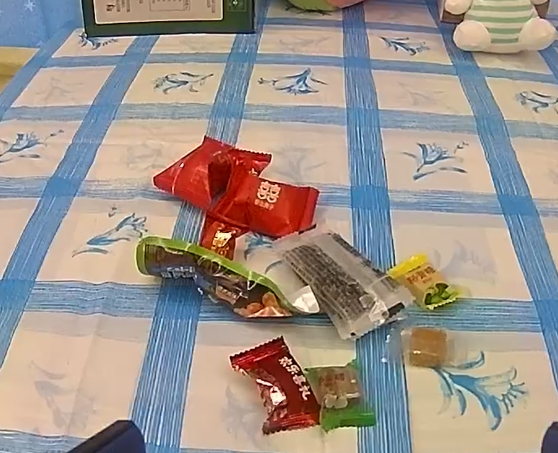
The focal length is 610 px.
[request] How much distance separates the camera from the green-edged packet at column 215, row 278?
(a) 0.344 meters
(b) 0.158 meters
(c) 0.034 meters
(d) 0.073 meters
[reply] (a) 0.344 meters
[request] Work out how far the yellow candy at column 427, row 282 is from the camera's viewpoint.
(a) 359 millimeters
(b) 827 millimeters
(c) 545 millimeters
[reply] (a) 359 millimeters
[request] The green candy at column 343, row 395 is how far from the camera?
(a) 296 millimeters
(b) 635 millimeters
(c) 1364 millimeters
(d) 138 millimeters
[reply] (a) 296 millimeters
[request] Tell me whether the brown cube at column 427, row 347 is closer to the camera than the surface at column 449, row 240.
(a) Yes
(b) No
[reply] (a) Yes
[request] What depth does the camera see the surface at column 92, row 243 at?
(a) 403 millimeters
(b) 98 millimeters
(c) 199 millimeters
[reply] (a) 403 millimeters
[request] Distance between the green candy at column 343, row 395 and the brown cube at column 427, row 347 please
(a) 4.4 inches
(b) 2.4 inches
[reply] (b) 2.4 inches
